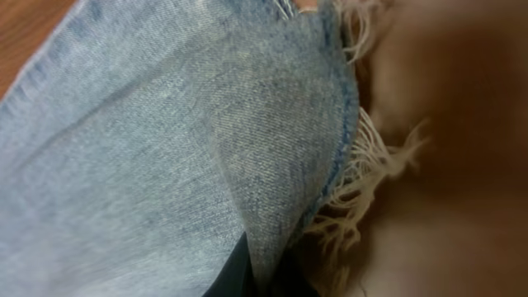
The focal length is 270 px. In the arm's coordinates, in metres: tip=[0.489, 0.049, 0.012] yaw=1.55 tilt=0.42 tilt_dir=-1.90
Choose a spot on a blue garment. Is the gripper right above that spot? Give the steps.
Blue garment: at (178, 106)
Spot straight below the gripper: (272, 228)
Gap right in the picture ~ -0.054 m
Gap up in the picture ~ 0.042 m
Picture right, in the arm's axes = (cos(yaw), sin(yaw)) = (cos(1.55), sin(1.55)) = (0.021, 1.000)
Picture up, in the arm's axes = (-sin(yaw), cos(yaw)) = (-1.000, 0.021)
Move = gap right * picture right + gap up * picture up = -0.054 * (0.021, 1.000) + 0.042 * (-1.000, 0.021) = (-0.043, -0.053) m
Goal = tip + move = (0.489, 0.049) + (-0.043, -0.053) = (0.446, -0.004) m
Distance to move = sqrt((-0.043)**2 + (-0.053)**2) = 0.068 m
Lined up (within 0.02 m)? 0.068 >= 0.02, so no
